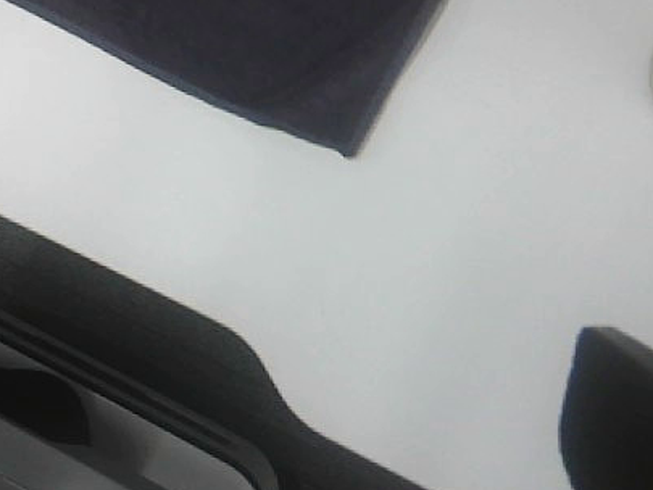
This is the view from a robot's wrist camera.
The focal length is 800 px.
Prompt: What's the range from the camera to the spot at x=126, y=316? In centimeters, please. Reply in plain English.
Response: The z-distance from the camera to the spot at x=126, y=316 is 116cm.

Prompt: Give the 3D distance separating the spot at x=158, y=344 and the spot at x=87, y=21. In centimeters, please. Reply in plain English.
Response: The segment joining the spot at x=158, y=344 and the spot at x=87, y=21 has a length of 81cm.

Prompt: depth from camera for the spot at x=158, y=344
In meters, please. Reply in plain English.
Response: Seen from the camera, the spot at x=158, y=344 lies at a depth of 1.16m.

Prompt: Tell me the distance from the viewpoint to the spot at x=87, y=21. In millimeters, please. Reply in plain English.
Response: The z-distance from the camera to the spot at x=87, y=21 is 399mm.

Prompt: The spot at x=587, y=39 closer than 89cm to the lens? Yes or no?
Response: yes

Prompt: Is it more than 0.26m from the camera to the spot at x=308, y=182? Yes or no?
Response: yes

